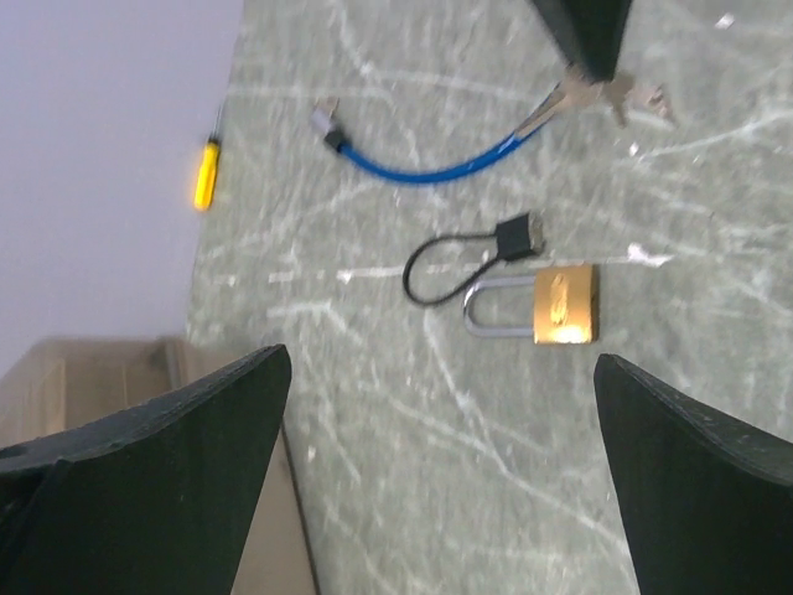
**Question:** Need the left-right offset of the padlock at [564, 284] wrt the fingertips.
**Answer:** 0.078 m to the right

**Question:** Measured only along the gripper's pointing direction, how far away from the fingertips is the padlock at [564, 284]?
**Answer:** approximately 0.177 m

